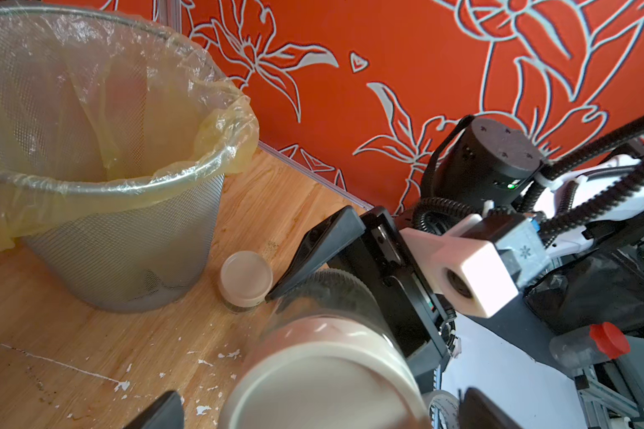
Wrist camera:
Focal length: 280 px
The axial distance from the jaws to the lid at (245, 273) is 0.31 meters.
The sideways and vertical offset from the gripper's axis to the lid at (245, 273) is 0.11 meters to the left and 0.15 meters down.
